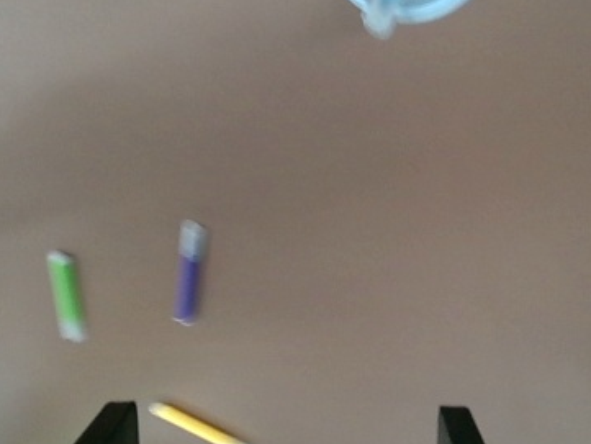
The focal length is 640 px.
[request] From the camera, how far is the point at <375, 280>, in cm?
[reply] 54.9
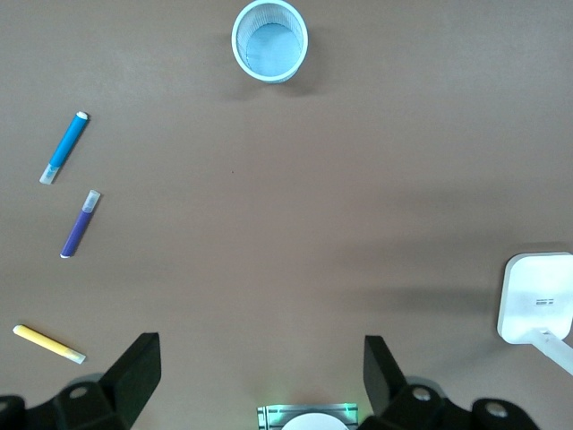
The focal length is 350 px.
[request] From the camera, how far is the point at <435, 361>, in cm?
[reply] 63.9
